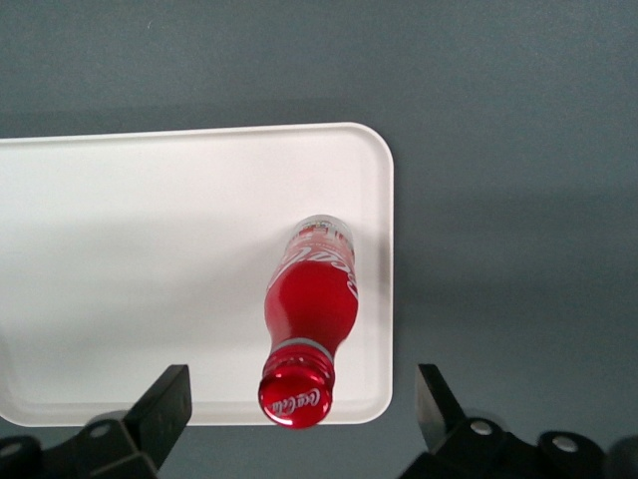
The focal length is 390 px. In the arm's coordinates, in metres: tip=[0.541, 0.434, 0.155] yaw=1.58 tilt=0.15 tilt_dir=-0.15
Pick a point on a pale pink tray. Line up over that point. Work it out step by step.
Pale pink tray: at (150, 250)
Spot straight below the gripper: (299, 371)
Offset right in the image ≈ -0.140 m
Offset up in the image ≈ 0.001 m
Image right, in the arm's axes = (cos(yaw), sin(yaw)) = (cos(1.58), sin(1.58)) = (-0.009, 1.000)
Image up, in the arm's axes = (-sin(yaw), cos(yaw)) = (-1.000, -0.009)
Move = offset right · image right + offset up · image up = -0.140 · (-0.009, 1.000) + 0.001 · (-1.000, -0.009) = (0.000, -0.140) m
New position = tip + move = (0.541, 0.434) + (0.000, -0.140) = (0.541, 0.294) m
Distance to move = √(0.000² + (-0.140)²) = 0.140 m
Lined up already (within 0.02 m)? 0.140 ≥ 0.02, so no
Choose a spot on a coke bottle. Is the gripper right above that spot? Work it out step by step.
Coke bottle: at (310, 300)
Spot straight below the gripper: (299, 371)
Offset right in the image ≈ 0.003 m
Offset up in the image ≈ 0.016 m
Image right, in the arm's axes = (cos(yaw), sin(yaw)) = (cos(1.58), sin(1.58)) = (-0.009, 1.000)
Image up, in the arm's axes = (-sin(yaw), cos(yaw)) = (-1.000, -0.009)
Move = offset right · image right + offset up · image up = 0.003 · (-0.009, 1.000) + 0.016 · (-1.000, -0.009) = (-0.016, 0.003) m
New position = tip + move = (0.541, 0.434) + (-0.016, 0.003) = (0.525, 0.437) m
Distance to move = √((-0.016)² + 0.003²) = 0.016 m
Lined up (within 0.02 m)? 0.016 < 0.02, so yes
